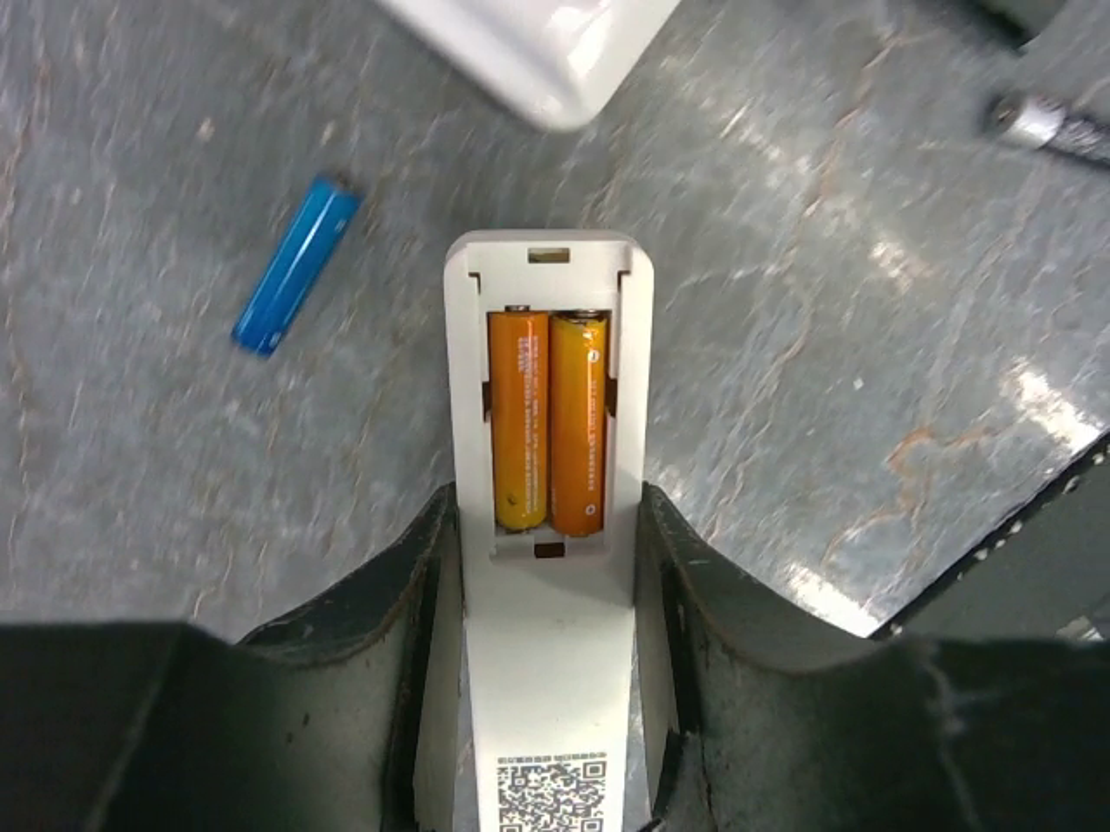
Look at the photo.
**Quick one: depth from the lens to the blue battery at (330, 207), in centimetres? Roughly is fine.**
14 cm

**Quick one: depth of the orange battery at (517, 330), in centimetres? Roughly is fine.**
12 cm

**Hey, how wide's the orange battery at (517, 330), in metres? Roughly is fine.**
0.01 m

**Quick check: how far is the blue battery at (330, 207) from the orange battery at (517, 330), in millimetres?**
58 mm

